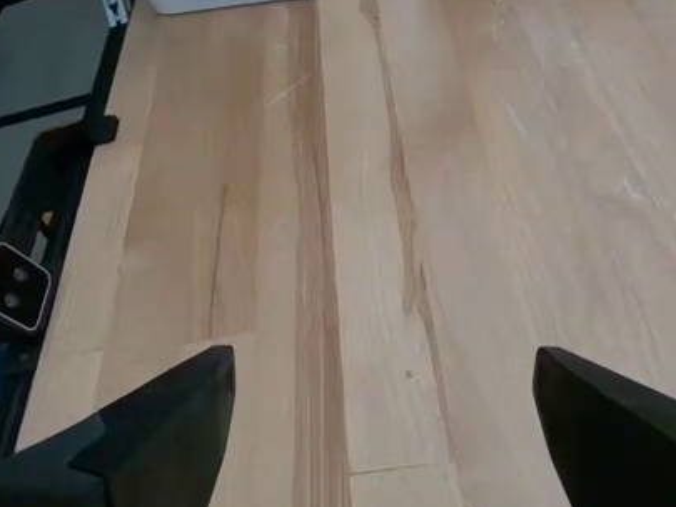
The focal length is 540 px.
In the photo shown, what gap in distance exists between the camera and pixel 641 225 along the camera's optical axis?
0.269 metres

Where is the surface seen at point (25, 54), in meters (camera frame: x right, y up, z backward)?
(-1.315, 0.838, -2.283)

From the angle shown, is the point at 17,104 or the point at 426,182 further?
the point at 17,104

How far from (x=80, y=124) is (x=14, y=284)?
0.169 metres

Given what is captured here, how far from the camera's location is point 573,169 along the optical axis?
0.975 feet

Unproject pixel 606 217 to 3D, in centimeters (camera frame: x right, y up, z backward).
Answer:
(13.6, 1.8, -27.6)

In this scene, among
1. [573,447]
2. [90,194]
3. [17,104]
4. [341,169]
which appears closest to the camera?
[573,447]

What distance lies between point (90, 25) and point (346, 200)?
239.3 centimetres

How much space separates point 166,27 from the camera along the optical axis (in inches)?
19.33

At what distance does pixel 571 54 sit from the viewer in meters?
0.346

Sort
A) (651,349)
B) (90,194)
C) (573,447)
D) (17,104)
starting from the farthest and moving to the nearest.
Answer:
(17,104)
(90,194)
(651,349)
(573,447)

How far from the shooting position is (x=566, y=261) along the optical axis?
268 millimetres

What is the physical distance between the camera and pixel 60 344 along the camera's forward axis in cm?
31.9

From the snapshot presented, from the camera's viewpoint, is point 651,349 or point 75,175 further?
point 75,175

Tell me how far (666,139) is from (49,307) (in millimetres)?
372

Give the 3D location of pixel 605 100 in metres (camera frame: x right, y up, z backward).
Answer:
(0.155, 0.089, -0.318)

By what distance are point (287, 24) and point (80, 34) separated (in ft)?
7.209

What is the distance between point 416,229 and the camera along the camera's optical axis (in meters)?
0.301

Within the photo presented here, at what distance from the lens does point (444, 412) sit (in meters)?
0.242

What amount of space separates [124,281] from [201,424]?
273 millimetres

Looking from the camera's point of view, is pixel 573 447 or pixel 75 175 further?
pixel 75 175

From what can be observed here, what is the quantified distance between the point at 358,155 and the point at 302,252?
0.076m

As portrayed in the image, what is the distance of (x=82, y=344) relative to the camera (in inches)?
12.39
